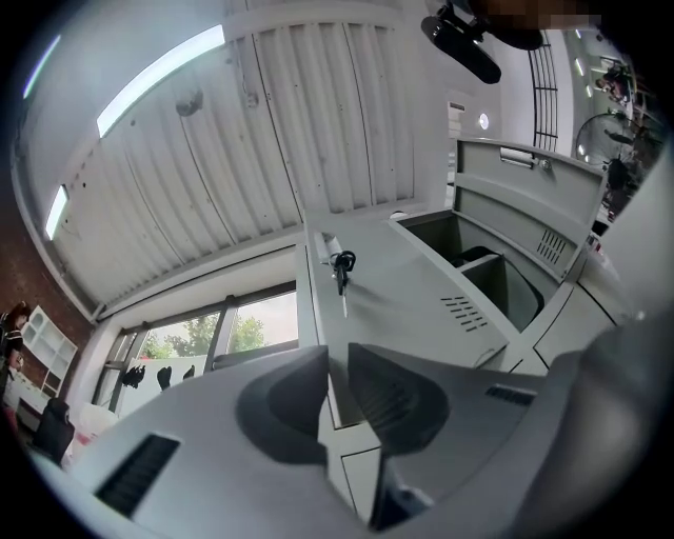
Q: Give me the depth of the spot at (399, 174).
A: Approx. 1.38 m.
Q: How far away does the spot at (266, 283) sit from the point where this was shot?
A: Approx. 1.42 m.
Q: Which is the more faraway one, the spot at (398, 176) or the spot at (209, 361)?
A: The spot at (398, 176).
